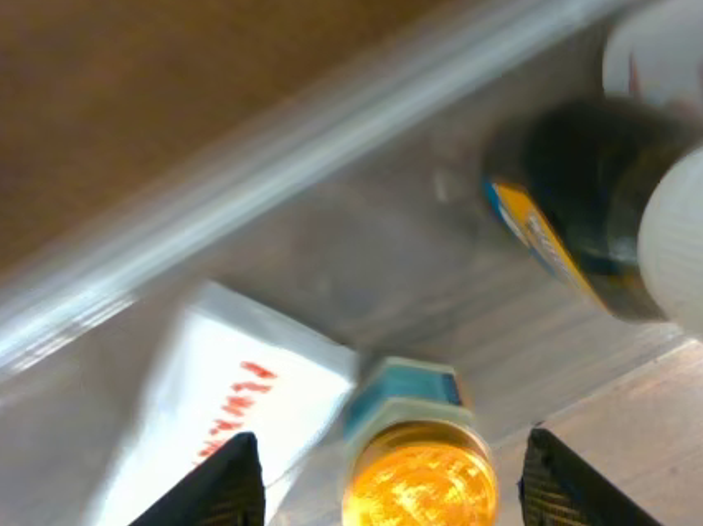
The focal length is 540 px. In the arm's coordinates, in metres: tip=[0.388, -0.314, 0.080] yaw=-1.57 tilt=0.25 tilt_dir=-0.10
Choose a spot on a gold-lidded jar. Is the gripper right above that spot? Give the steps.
Gold-lidded jar: at (419, 502)
Where the gripper would land: (388, 315)
Error right in the picture ≈ 0.008 m
Error up in the picture ≈ -0.031 m
Picture right, in the arm's axes = (cos(yaw), sin(yaw)) = (cos(-1.57), sin(-1.57)) = (0.001, -1.000)
Picture up, in the arm's axes = (-sin(yaw), cos(yaw)) = (1.000, 0.001)
Move = error right · picture right + error up · picture up = 0.008 · (0.001, -1.000) + (-0.031) · (1.000, 0.001) = (-0.031, -0.008) m
Goal = tip + move = (0.388, -0.314) + (-0.031, -0.008) = (0.357, -0.322) m
Distance to move = √((-0.031)² + (-0.008)²) = 0.032 m
Lined up (within 0.02 m)? 0.032 ≥ 0.02, so no
